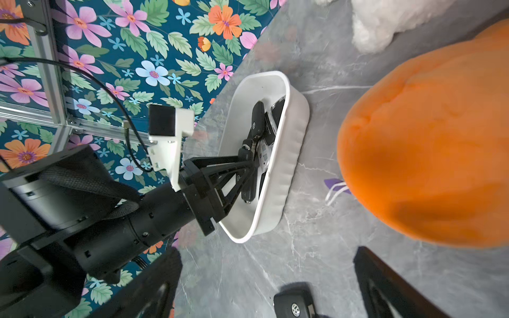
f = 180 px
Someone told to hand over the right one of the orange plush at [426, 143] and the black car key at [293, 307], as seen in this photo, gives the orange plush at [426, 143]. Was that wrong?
No
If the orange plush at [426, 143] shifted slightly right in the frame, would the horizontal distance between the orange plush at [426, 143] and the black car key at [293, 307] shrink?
No
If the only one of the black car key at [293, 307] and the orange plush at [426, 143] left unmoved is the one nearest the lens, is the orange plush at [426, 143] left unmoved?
Yes
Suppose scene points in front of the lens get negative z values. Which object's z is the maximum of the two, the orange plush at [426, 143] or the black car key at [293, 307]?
The orange plush
